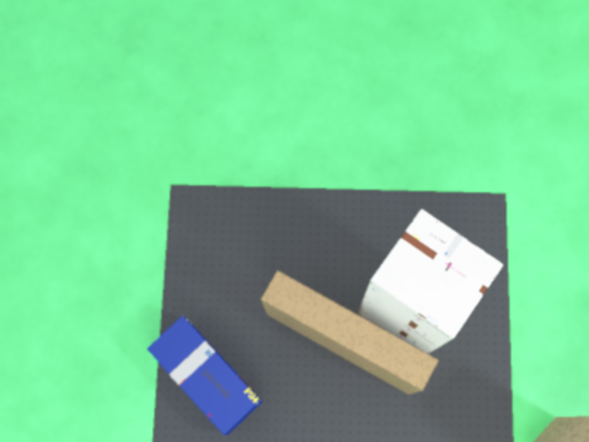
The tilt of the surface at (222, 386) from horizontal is 0°.
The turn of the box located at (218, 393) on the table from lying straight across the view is 47°.
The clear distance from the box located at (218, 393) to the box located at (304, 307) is 6.6 cm.
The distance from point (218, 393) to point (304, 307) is 13.7 cm.
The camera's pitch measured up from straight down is 14°.
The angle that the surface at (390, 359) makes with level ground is 1°.
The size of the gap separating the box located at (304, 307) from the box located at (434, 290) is 0.5 cm.
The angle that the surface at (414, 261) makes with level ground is 0°.
